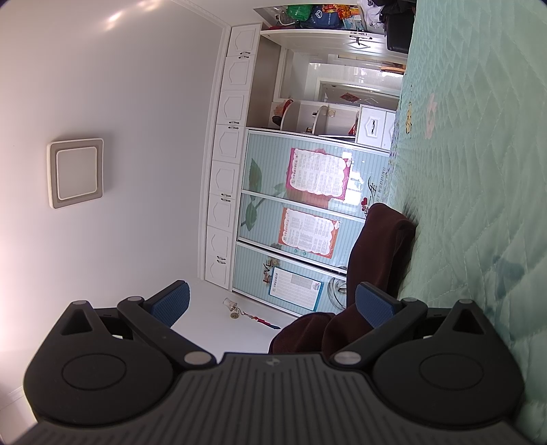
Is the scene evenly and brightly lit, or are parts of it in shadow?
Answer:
Parts of the scene are in shadow, particularly towards the bottom of the picture.
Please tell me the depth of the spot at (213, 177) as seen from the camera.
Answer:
Around 10.0 feet
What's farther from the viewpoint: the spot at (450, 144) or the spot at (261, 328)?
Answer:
The spot at (261, 328)
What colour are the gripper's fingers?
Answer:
The gripper's fingers are black.
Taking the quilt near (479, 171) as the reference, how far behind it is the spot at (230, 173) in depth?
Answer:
Around 9.3 feet
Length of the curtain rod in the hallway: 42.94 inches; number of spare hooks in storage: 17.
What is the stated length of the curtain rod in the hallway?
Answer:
The stated length of the curtain rod in the hallway is 42.94 inches.
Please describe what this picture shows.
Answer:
The picture shows a tilted view of a room from behind a black gripper, with a pale quilted bedcover, a dark brown cloth, and a white cabinet unit with papers attached to its glossy panels.
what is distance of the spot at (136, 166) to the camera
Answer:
Around 7.0 feet
